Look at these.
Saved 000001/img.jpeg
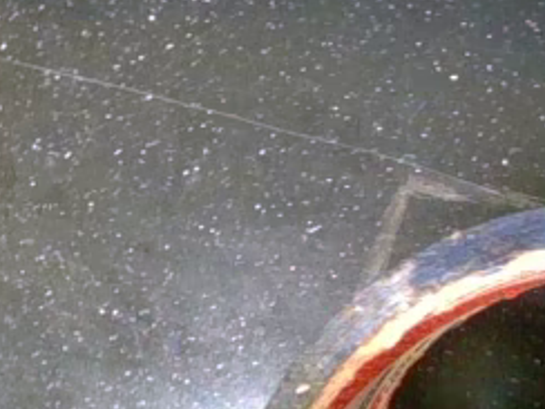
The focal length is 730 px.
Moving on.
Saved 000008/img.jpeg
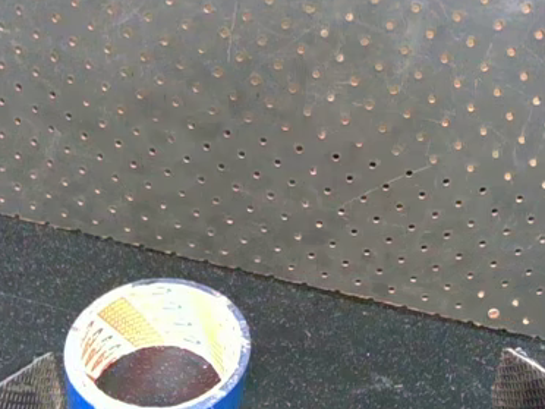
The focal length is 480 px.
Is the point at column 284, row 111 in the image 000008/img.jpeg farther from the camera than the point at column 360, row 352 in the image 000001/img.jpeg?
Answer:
yep
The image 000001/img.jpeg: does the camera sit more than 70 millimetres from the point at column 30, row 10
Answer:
yep
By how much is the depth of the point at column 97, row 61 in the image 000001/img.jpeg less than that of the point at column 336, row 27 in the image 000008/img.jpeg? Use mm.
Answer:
134 millimetres
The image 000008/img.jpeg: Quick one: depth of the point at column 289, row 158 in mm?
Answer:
337 millimetres
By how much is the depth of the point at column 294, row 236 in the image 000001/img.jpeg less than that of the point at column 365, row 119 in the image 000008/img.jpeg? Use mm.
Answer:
177 millimetres
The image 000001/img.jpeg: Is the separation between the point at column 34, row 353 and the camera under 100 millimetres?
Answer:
nope
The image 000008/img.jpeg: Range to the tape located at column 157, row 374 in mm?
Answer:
277 millimetres
